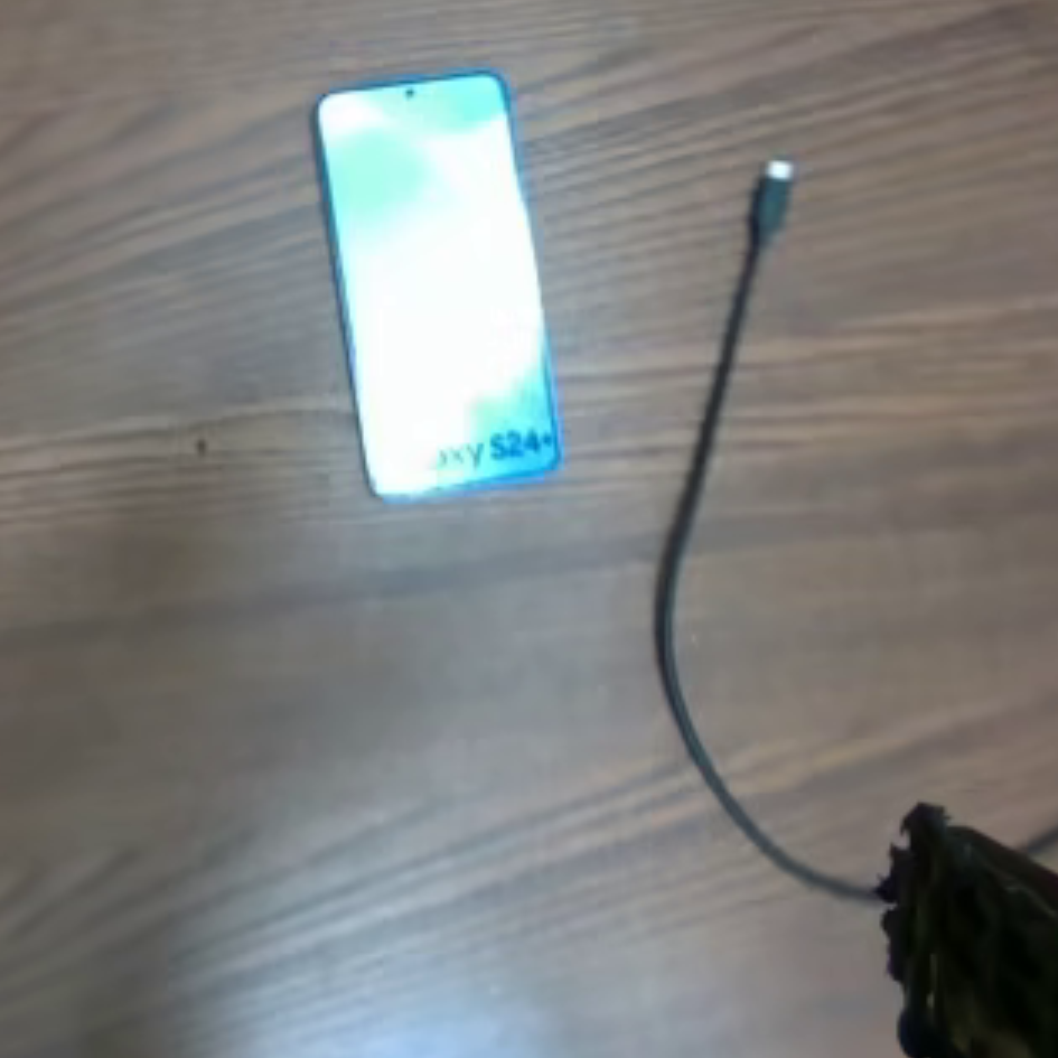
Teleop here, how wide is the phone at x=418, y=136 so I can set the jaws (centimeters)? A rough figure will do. 8 centimeters
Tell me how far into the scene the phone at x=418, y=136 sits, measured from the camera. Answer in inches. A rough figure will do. 16 inches
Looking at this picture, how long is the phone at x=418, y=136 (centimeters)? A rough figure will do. 16 centimeters
